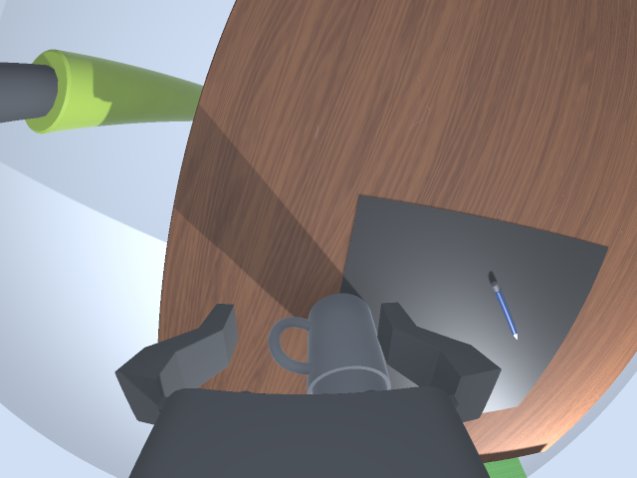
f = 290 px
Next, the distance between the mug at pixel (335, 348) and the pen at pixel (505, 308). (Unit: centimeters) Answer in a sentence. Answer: It comes to 22.1 centimeters.
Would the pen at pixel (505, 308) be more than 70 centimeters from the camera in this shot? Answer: No.
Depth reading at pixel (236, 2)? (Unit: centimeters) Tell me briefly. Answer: 18.2 centimeters from the camera.
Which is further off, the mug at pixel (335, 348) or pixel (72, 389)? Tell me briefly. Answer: Probably pixel (72, 389).
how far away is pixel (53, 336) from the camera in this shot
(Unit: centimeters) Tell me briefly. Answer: 134.1 centimeters from the camera.
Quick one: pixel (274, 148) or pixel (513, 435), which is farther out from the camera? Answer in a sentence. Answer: Pixel (513, 435), it's more distant.
